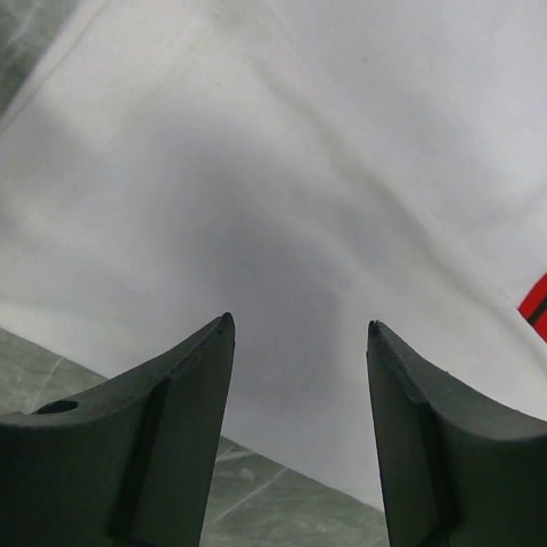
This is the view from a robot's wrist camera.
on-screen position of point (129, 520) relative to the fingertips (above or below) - below
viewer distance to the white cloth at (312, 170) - 173 mm
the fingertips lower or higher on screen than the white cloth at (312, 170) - lower
